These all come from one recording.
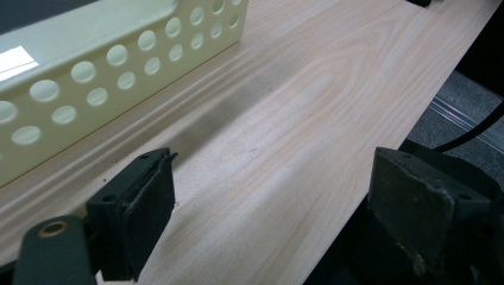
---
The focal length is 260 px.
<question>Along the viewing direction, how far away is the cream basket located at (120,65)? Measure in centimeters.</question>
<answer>11.4</answer>
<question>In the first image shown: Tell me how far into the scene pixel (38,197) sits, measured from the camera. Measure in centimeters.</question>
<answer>11.0</answer>
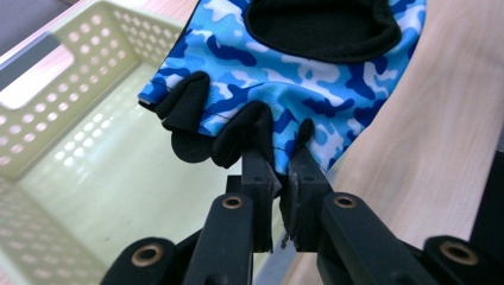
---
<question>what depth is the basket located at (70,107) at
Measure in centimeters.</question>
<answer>28.9</answer>
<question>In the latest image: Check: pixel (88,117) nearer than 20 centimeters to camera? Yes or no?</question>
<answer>No.</answer>
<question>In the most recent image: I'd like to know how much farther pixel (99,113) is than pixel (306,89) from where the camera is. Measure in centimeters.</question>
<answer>21.1</answer>
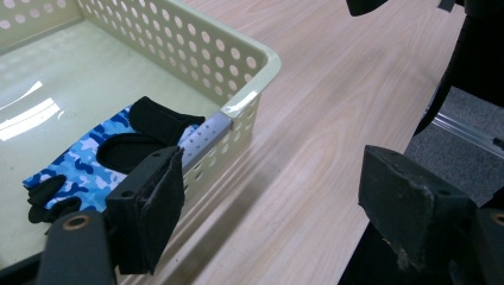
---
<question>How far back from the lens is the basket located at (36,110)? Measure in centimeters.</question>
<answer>23.3</answer>
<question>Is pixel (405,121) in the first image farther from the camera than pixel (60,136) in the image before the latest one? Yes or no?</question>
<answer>No.</answer>
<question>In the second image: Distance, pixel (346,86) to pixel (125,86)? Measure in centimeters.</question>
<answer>29.8</answer>
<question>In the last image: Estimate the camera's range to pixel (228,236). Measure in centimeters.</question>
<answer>18.7</answer>
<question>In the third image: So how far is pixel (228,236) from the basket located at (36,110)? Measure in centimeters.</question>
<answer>21.0</answer>
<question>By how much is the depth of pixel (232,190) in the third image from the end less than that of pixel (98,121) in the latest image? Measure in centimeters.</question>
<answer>10.7</answer>
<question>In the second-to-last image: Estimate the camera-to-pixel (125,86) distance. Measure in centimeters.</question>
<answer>31.5</answer>
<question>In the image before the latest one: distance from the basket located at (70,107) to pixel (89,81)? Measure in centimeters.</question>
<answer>3.6</answer>
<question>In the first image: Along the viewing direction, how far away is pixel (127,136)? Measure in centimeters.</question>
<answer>13.2</answer>
